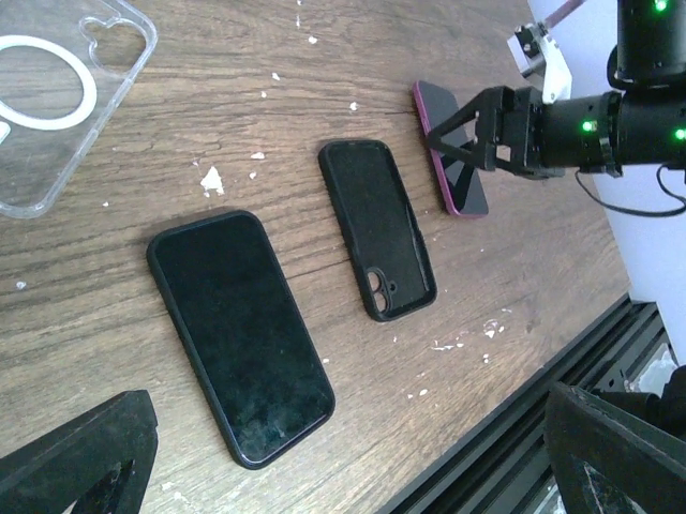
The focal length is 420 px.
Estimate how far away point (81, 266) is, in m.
0.23
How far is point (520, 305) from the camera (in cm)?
45.9
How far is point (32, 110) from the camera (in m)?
0.23
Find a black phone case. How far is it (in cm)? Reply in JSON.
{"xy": [384, 241], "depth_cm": 35.2}
